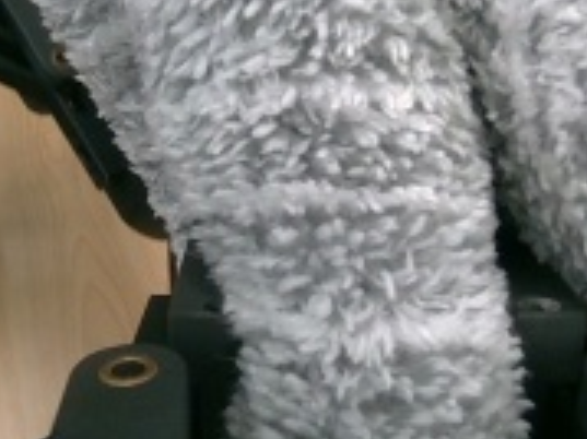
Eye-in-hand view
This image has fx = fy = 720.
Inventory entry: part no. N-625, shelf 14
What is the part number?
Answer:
N-625
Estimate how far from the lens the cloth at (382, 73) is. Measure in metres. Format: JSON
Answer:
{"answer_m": 0.072}
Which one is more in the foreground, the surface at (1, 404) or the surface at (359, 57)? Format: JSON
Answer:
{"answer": "surface at (359, 57)"}
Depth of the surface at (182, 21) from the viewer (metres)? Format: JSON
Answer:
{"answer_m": 0.072}
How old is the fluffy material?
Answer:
The photo can't show how old it is.
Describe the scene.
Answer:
A fluffy, light grey piece of material hangs down through the middle of the view, with more of it at the right. Black mechanical parts are visible around it, including one with a brass-coloured ring at the lower left. A pale wood-look surface shows at the left edge.
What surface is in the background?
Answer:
A light wood-look surface
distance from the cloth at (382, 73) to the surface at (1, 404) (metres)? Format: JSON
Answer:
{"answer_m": 0.341}
